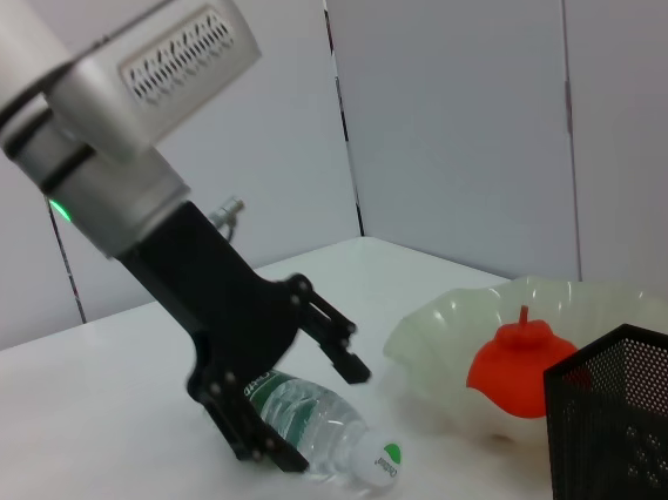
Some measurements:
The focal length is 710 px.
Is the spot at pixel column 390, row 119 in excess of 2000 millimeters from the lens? Nope.
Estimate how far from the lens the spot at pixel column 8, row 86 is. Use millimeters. 325 millimeters.
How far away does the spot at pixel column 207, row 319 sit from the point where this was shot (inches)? 14.7 inches.
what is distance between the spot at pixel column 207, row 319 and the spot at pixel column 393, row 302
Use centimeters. 43.5 centimeters.
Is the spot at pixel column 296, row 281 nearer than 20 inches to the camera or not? Yep.
